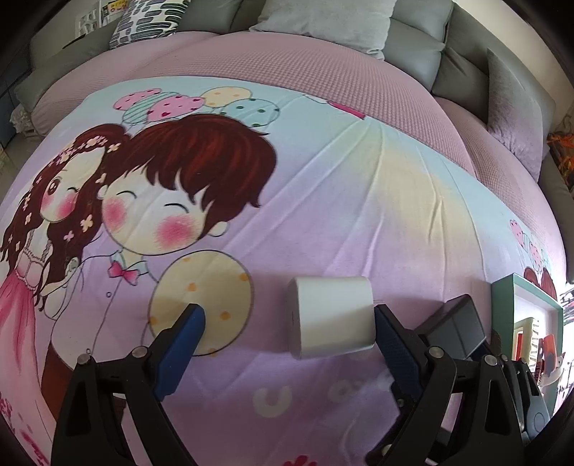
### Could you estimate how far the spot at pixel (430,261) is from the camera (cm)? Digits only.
14.8

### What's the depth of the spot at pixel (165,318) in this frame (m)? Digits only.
0.108

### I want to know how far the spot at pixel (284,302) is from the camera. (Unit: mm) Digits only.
123

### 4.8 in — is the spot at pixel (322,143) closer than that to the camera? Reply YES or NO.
NO

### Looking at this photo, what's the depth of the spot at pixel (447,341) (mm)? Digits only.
99

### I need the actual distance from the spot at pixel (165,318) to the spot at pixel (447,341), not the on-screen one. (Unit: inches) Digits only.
6.6

